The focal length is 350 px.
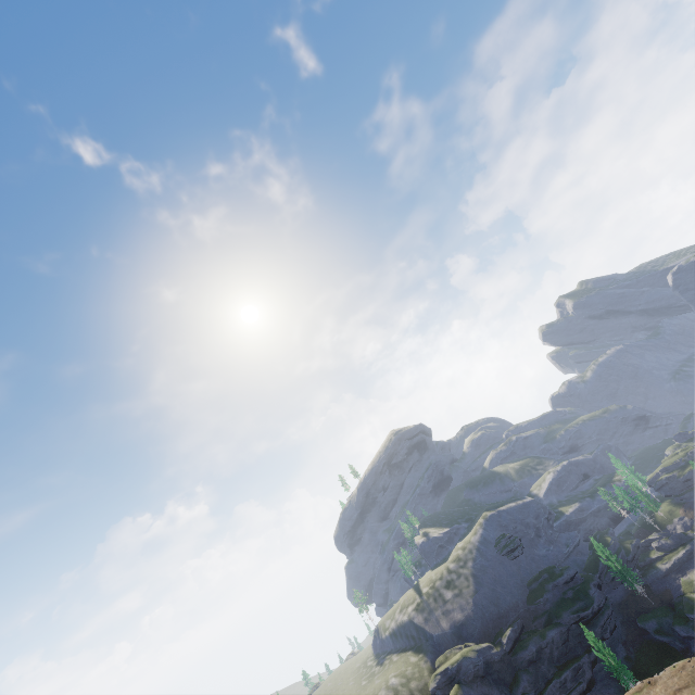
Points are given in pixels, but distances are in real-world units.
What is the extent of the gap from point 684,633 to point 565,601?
19.7 metres

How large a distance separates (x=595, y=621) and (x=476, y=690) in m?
30.2

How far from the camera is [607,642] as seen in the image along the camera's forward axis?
76.1m

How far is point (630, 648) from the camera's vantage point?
72.4 meters

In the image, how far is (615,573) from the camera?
79.5 metres

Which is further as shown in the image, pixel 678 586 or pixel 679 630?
pixel 678 586

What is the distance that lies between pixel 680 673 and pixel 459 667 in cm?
4761

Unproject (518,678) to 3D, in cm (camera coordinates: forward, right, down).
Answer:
(7025, 3458, 6685)

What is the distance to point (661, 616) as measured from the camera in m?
71.9

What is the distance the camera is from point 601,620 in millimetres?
74250

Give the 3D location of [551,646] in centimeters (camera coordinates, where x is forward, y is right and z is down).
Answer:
(7269, 4259, 6258)

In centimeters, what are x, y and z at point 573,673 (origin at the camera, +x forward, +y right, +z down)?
(6869, 4475, 6450)

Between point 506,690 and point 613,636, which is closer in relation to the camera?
point 506,690

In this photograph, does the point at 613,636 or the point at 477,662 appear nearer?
the point at 477,662

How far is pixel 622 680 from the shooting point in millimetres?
61375

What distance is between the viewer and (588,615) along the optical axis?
7462 cm

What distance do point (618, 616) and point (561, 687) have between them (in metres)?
23.1

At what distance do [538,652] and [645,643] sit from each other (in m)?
21.9

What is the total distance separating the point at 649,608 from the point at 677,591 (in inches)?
266

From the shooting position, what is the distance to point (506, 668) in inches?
2837

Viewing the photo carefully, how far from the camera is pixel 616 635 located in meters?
76.0
